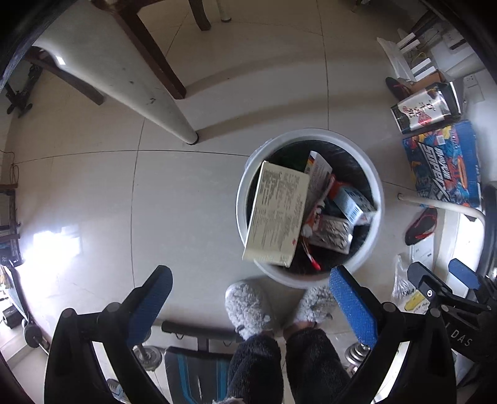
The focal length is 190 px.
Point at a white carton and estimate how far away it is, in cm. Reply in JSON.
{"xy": [275, 223], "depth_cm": 26.5}
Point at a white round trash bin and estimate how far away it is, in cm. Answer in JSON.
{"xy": [289, 150], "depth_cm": 30.1}
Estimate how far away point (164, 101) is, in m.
0.266
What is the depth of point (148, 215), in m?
0.553
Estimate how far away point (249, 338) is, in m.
0.474
